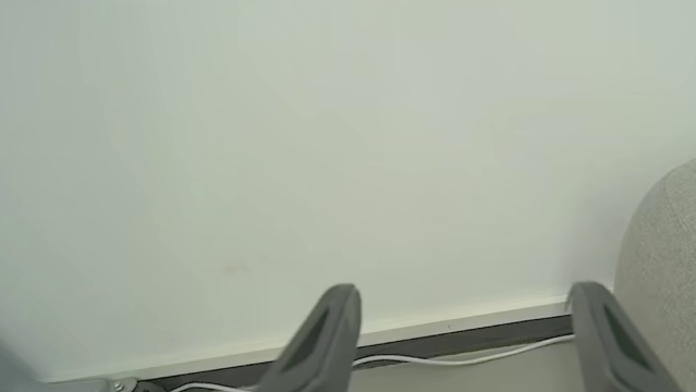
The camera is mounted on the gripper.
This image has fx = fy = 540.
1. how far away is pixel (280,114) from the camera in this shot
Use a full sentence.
The camera is separated from pixel (280,114) by 56.6 centimetres.
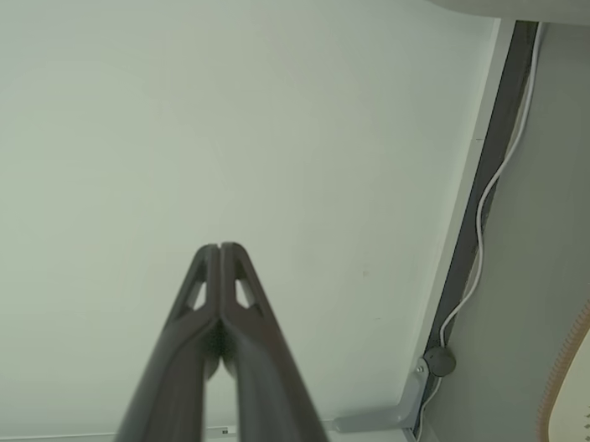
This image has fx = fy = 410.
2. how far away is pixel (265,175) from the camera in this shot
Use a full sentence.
The camera is separated from pixel (265,175) by 63.9 centimetres.
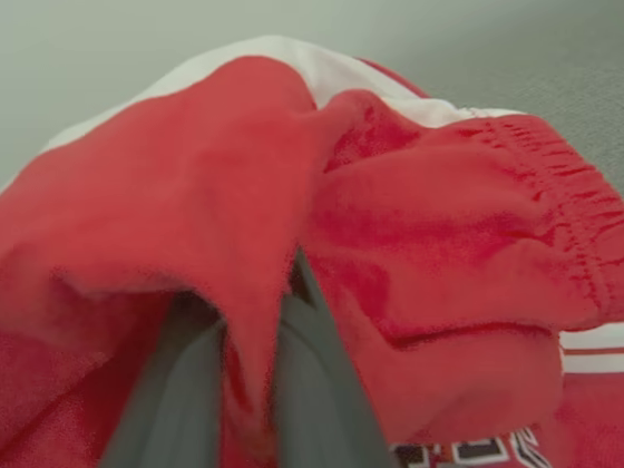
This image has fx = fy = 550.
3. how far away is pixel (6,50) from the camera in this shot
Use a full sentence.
The camera is separated from pixel (6,50) by 36.6 centimetres.
